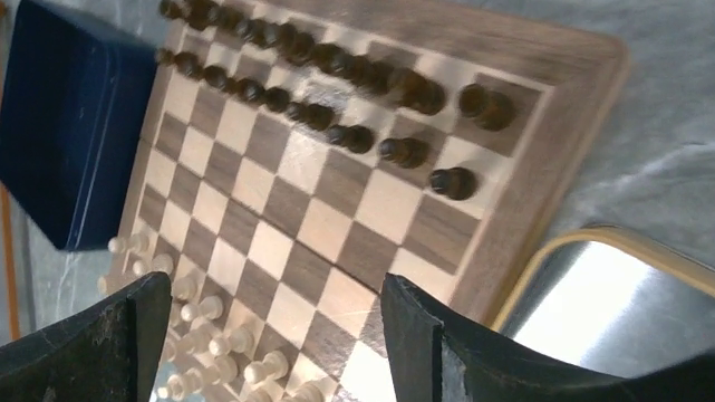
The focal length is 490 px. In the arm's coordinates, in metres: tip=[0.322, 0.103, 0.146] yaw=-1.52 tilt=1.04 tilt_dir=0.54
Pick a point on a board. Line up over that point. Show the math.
Board: pixel (283, 217)
Going straight down, the gripper lands at: (428, 258)
Error right in the image ≈ -0.092 m
Error up in the image ≈ 0.021 m
Image right, in the arm's axes = (cos(yaw), sin(yaw)) = (cos(-1.52), sin(-1.52)) = (0.051, -0.999)
Image up, in the arm's axes = (-sin(yaw), cos(yaw)) = (0.999, 0.051)
Move = error right × image right + error up × image up = -0.092 × (0.051, -0.999) + 0.021 × (0.999, 0.051) = (0.016, 0.093) m
Goal = tip + move = (0.322, 0.103) + (0.016, 0.093) = (0.338, 0.196) m
Distance to move = √(0.016² + 0.093²) = 0.094 m
Lined up to begin with (within 0.02 m)? 0.094 ≥ 0.02, so no
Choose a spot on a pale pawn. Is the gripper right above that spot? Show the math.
Pale pawn: pixel (267, 369)
Going straight down, the gripper lands at: (428, 258)
Error right in the image ≈ -0.103 m
Error up in the image ≈ -0.073 m
Image right, in the arm's axes = (cos(yaw), sin(yaw)) = (cos(-1.52), sin(-1.52)) = (0.051, -0.999)
Image up, in the arm's axes = (-sin(yaw), cos(yaw)) = (0.999, 0.051)
Move = error right × image right + error up × image up = -0.103 × (0.051, -0.999) + (-0.073) × (0.999, 0.051) = (-0.078, 0.099) m
Goal = tip + move = (0.322, 0.103) + (-0.078, 0.099) = (0.244, 0.202) m
Distance to move = √((-0.078)² + 0.099²) = 0.126 m
Lined up (within 0.02 m)? 0.126 ≥ 0.02, so no
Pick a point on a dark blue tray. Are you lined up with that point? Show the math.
Dark blue tray: pixel (79, 67)
Going straight down, the gripper lands at: (428, 258)
Error right in the image ≈ -0.383 m
Error up in the image ≈ 0.176 m
Image right, in the arm's axes = (cos(yaw), sin(yaw)) = (cos(-1.52), sin(-1.52)) = (0.051, -0.999)
Image up, in the arm's axes = (-sin(yaw), cos(yaw)) = (0.999, 0.051)
Move = error right × image right + error up × image up = -0.383 × (0.051, -0.999) + 0.176 × (0.999, 0.051) = (0.156, 0.392) m
Goal = tip + move = (0.322, 0.103) + (0.156, 0.392) = (0.478, 0.495) m
Distance to move = √(0.156² + 0.392²) = 0.422 m
Lined up (within 0.02 m)? 0.422 ≥ 0.02, so no
